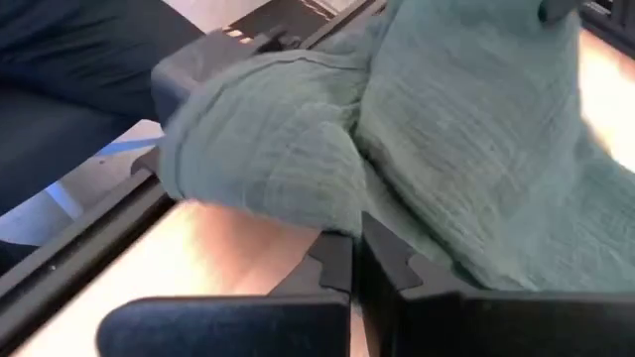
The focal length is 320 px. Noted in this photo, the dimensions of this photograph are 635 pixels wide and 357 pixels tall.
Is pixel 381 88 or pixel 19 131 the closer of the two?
pixel 381 88

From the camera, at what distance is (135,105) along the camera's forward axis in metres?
0.499

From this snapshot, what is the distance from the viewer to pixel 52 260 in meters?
0.140

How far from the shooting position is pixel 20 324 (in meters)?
0.128

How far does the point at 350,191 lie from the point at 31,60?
53.0 centimetres

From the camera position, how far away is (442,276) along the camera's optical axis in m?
0.064

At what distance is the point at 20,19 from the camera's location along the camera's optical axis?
0.397m

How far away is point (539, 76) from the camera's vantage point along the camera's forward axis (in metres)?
0.172

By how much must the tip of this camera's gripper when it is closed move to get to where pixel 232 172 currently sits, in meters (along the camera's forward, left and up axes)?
(0.006, 0.040, 0.021)

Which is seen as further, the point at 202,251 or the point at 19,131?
the point at 19,131

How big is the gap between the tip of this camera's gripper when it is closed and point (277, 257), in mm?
68

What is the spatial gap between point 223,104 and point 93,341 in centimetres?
11.1

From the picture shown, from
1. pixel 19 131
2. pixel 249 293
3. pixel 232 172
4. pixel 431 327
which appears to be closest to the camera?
pixel 431 327

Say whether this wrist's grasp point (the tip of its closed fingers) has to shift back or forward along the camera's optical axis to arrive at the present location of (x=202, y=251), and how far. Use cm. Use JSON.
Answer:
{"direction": "forward", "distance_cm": 5.0}

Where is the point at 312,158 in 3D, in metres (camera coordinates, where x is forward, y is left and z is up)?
(0.108, 0.002, 0.007)

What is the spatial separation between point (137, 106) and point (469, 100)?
494mm

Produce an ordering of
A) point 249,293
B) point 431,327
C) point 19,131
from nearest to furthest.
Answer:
point 431,327, point 249,293, point 19,131

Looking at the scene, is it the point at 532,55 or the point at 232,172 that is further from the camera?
the point at 532,55

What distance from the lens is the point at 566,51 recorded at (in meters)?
0.169

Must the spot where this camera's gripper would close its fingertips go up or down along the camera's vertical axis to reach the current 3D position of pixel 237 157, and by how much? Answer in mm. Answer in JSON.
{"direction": "up", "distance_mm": 26}

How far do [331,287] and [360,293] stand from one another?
3.2 cm

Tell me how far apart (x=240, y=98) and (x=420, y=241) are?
0.343 feet

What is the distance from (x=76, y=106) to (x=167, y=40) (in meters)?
0.173

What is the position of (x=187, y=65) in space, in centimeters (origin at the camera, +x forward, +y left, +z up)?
(17.4, 7.0, 6.1)

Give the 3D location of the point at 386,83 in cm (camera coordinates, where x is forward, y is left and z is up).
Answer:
(16.2, -3.5, 4.8)

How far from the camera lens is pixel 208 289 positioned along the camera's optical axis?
0.498 feet

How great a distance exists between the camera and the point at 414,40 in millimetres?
167
